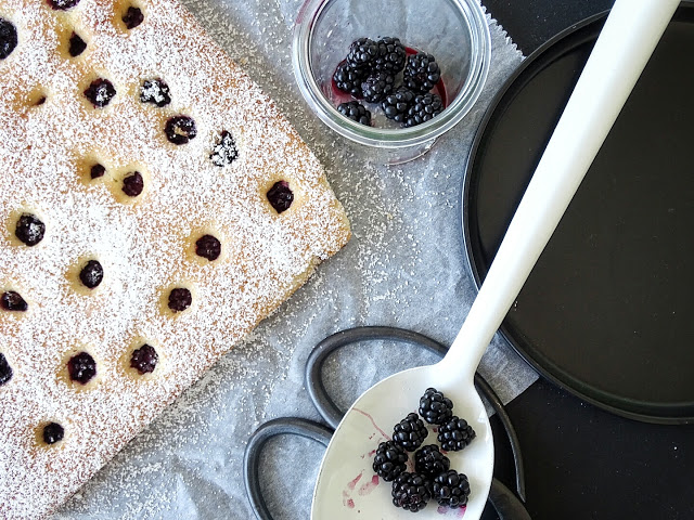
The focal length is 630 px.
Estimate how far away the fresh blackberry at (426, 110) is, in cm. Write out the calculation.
Endpoints: (403, 124), (443, 104)
Physical size ≈ 2.4 cm
Apparent size = √((443 − 403)² + (124 − 104)²) = 45 px
Depth = focal length × physical size ÷ apparent size = 630 × 2.4 ÷ 45 = 33.6 cm
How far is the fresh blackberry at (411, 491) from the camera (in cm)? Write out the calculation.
Endpoints: (413, 472), (413, 512)
Physical size ≈ 2.0 cm
Apparent size = 512 − 472 = 40 px
Depth = focal length × physical size ÷ apparent size = 630 × 2.0 ÷ 40 = 31.5 cm
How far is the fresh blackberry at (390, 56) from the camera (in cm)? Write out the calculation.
Endpoints: (393, 37), (394, 76)
Physical size ≈ 2.0 cm
Apparent size = √((394 − 393)² + (76 − 37)²) = 39 px
Depth = focal length × physical size ÷ apparent size = 630 × 2.0 ÷ 39 = 32.3 cm
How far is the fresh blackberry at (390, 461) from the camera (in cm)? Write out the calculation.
Endpoints: (389, 440), (389, 482)
Physical size ≈ 2.1 cm
Apparent size = 482 − 440 = 42 px
Depth = focal length × physical size ÷ apparent size = 630 × 2.1 ÷ 42 = 31.5 cm
